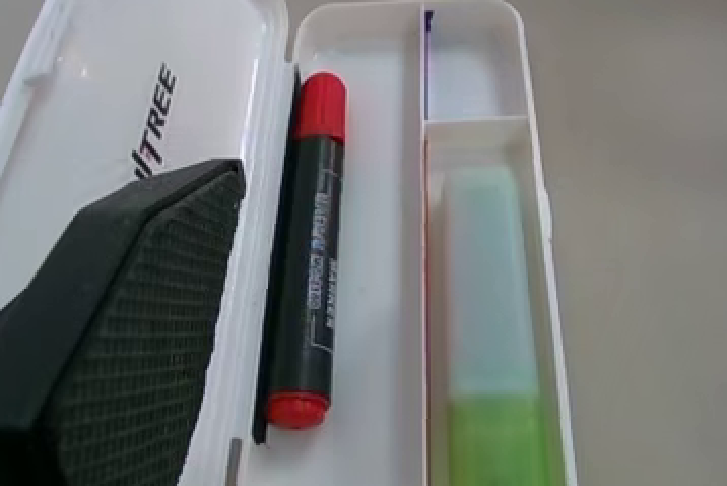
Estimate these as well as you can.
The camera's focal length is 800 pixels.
[request] 35 mm wide hole, the red marker @ 307,304 pass or not
(Y/N)
[reply] Y
[request] Tell me the distance from the viewpoint to the green marker @ 500,482. Report lengths in millimetres.
[reply] 213
[request] what is distance between the red marker @ 307,304 and the green marker @ 500,482
Report lengths in millimetres.
[reply] 73
[request] Guess how far the red marker @ 307,304 is from the lens. Report lengths in millimetres.
[reply] 233
